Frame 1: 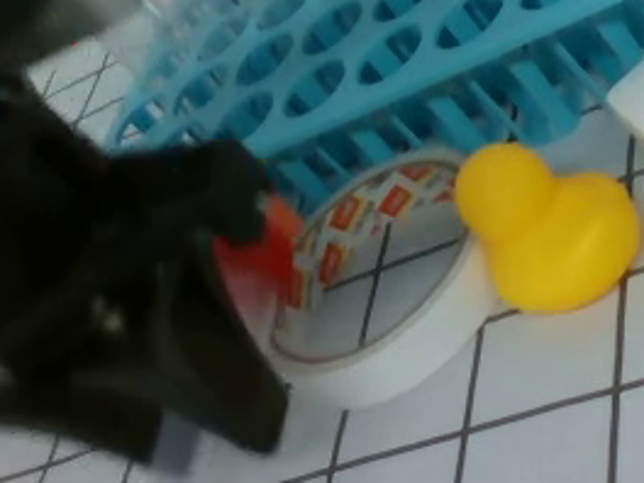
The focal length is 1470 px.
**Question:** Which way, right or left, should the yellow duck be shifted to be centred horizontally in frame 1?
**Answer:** left

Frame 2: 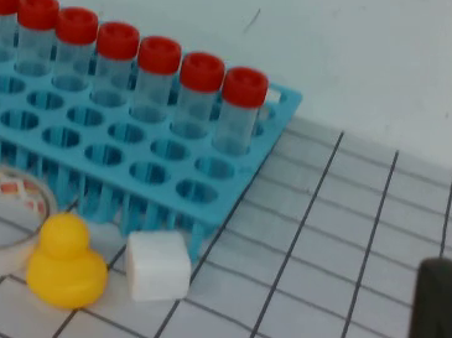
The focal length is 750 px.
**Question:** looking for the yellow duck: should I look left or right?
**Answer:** left

